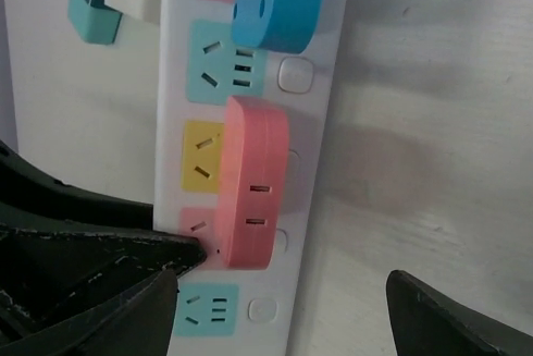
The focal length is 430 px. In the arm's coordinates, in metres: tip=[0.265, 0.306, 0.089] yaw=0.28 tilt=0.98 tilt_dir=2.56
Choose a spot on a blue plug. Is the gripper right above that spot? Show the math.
Blue plug: pixel (276, 7)
Where the gripper would land: (398, 243)
Offset right in the image ≈ 0.002 m
Offset up in the image ≈ 0.088 m
Image right, in the arm's axes = (cos(yaw), sin(yaw)) = (cos(0.28), sin(0.28)) = (0.961, 0.276)
Image up, in the arm's axes = (-sin(yaw), cos(yaw)) = (-0.276, 0.961)
Move = offset right * image right + offset up * image up = 0.002 * (0.961, 0.276) + 0.088 * (-0.276, 0.961) = (-0.022, 0.085) m
Goal = tip + move = (0.265, 0.306) + (-0.022, 0.085) = (0.243, 0.391) m
Distance to move = sqrt((-0.022)^2 + 0.085^2) = 0.088 m
Lined up (within 0.02 m)? 0.088 >= 0.02, so no
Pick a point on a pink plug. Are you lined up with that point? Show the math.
Pink plug: pixel (256, 185)
Where the gripper would land: (398, 243)
Offset right in the image ≈ -0.011 m
Offset up in the image ≈ 0.032 m
Image right, in the arm's axes = (cos(yaw), sin(yaw)) = (cos(0.28), sin(0.28)) = (0.961, 0.276)
Image up, in the arm's axes = (-sin(yaw), cos(yaw)) = (-0.276, 0.961)
Move = offset right * image right + offset up * image up = -0.011 * (0.961, 0.276) + 0.032 * (-0.276, 0.961) = (-0.019, 0.028) m
Goal = tip + move = (0.265, 0.306) + (-0.019, 0.028) = (0.246, 0.334) m
Distance to move = sqrt((-0.019)^2 + 0.028^2) = 0.034 m
Lined up (within 0.02 m)? 0.034 >= 0.02, so no
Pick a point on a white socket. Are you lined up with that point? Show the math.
White socket: pixel (304, 212)
Where the gripper would land: (398, 243)
Offset right in the image ≈ -0.042 m
Offset up in the image ≈ 0.013 m
Image right, in the arm's axes = (cos(yaw), sin(yaw)) = (cos(0.28), sin(0.28)) = (0.961, 0.276)
Image up, in the arm's axes = (-sin(yaw), cos(yaw)) = (-0.276, 0.961)
Move = offset right * image right + offset up * image up = -0.042 * (0.961, 0.276) + 0.013 * (-0.276, 0.961) = (-0.044, 0.001) m
Goal = tip + move = (0.265, 0.306) + (-0.044, 0.001) = (0.221, 0.307) m
Distance to move = sqrt((-0.044)^2 + 0.001^2) = 0.044 m
Lined up (within 0.02 m)? 0.044 >= 0.02, so no
